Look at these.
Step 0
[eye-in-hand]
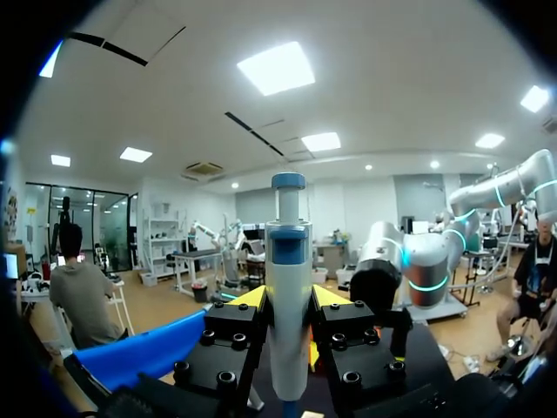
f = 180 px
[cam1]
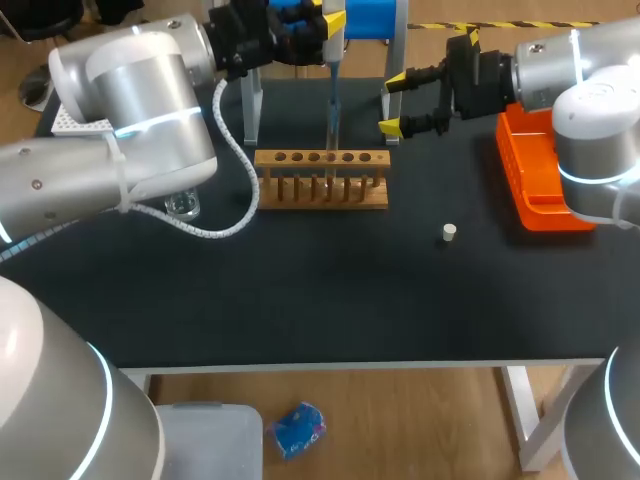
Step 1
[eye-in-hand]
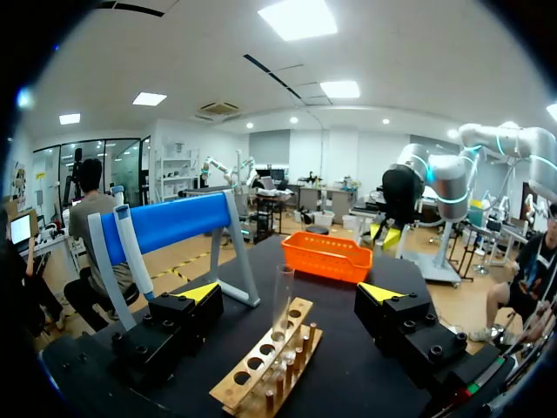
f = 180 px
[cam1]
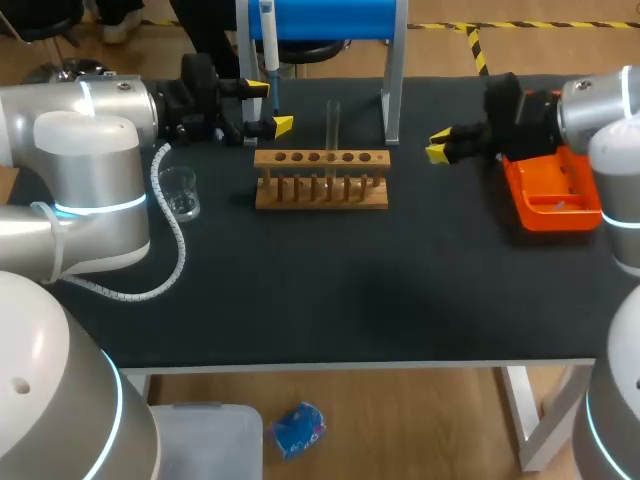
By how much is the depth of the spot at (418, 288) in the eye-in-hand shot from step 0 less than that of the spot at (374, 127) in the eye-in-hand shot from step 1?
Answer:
3.8 m.
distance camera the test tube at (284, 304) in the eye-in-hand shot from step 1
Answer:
0.2 m.
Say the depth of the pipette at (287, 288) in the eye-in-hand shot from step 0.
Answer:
0.1 m.
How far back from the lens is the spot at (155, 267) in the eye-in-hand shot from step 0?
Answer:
3.3 m.
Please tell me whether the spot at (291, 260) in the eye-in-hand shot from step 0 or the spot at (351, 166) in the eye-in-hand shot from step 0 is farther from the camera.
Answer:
The spot at (351, 166) in the eye-in-hand shot from step 0.
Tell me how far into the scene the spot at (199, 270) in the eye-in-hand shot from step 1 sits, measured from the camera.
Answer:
1.9 m.
